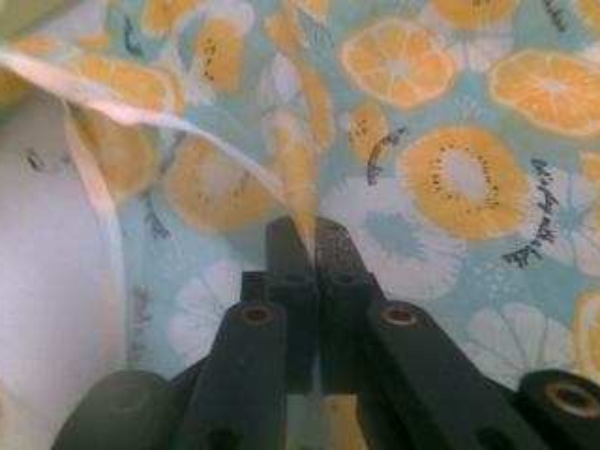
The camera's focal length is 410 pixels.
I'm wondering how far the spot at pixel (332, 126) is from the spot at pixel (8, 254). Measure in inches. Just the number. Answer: 4.7
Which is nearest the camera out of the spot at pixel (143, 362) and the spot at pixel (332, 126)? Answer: spot at pixel (143, 362)
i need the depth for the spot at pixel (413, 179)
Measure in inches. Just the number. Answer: 5.9
